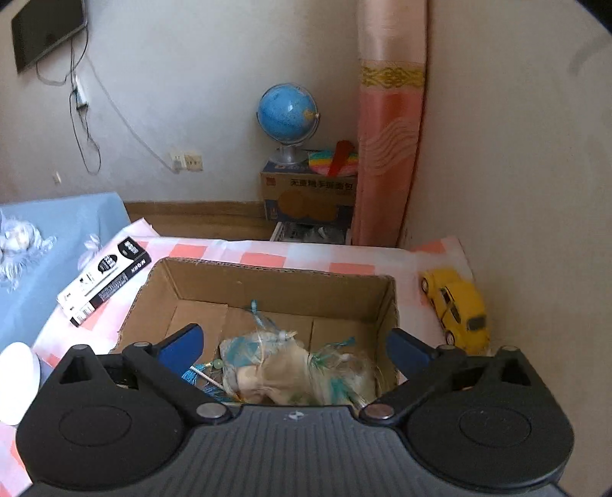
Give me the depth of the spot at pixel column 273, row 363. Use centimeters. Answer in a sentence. From the viewpoint of this photo, the spot at pixel column 273, row 363 is 21.7 centimeters away.
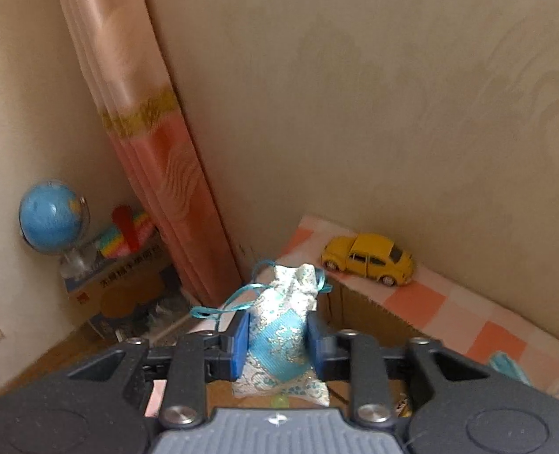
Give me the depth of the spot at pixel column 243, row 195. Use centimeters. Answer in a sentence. From the viewpoint of this photo, the spot at pixel column 243, row 195 is 69.1 centimeters away.
